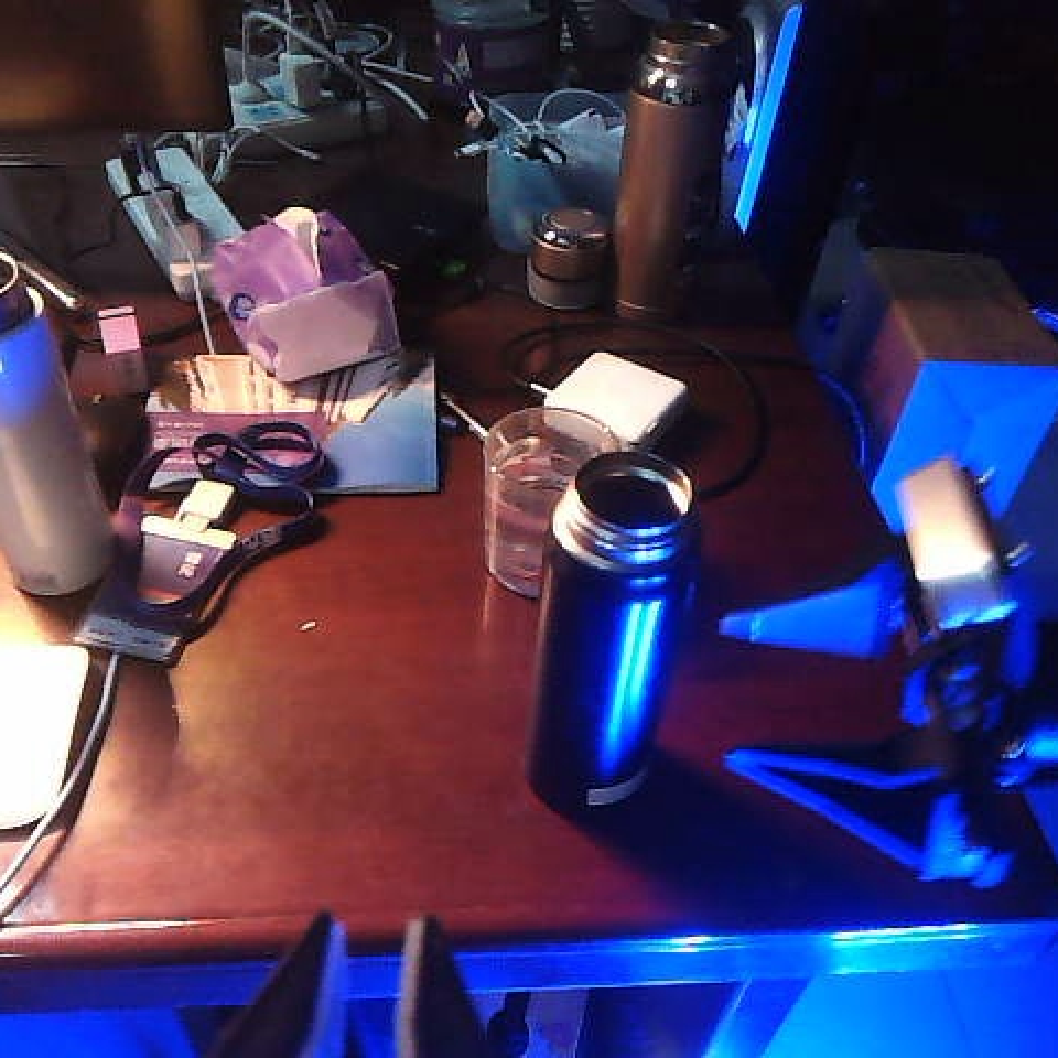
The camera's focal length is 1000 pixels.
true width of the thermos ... 60 mm
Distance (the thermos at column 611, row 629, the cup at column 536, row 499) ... 166 mm
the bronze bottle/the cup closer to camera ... The cup
